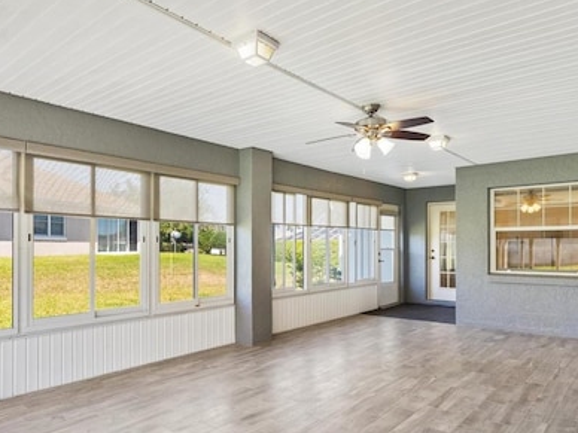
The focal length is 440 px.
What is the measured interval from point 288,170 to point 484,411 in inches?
179

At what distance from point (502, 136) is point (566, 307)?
10.00 ft

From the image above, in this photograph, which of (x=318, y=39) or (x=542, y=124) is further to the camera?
(x=542, y=124)

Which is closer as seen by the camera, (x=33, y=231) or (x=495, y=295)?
(x=33, y=231)

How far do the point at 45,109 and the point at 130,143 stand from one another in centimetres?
98

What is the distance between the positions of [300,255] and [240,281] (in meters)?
1.71

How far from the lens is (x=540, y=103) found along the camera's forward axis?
15.1 ft

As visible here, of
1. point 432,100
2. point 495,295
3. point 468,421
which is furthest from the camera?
point 495,295

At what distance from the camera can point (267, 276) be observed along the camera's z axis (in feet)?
21.3

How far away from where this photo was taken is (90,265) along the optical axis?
4.59 metres

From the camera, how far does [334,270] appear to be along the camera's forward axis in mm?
8541

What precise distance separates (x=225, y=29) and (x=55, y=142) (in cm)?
245

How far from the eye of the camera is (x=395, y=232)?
1056 cm

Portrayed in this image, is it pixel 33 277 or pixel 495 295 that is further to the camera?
pixel 495 295

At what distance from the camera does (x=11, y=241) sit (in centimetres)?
395

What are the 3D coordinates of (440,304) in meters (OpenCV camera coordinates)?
(3.41, 2.04, 10.33)

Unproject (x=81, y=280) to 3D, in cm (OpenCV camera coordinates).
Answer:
(-225, 69, 451)

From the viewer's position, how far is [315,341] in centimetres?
647

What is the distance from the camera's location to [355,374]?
15.9 ft

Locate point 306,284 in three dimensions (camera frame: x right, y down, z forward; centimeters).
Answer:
(28, 122, 775)

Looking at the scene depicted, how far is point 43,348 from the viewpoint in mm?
4060

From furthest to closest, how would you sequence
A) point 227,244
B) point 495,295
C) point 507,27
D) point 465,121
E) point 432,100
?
point 495,295 → point 227,244 → point 465,121 → point 432,100 → point 507,27

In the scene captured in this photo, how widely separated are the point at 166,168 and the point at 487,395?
421 cm
